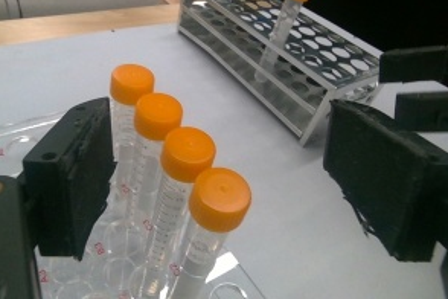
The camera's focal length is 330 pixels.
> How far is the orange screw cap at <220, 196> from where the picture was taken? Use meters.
0.113 meters from the camera.
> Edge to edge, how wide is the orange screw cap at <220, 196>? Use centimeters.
About 1.9 centimeters.
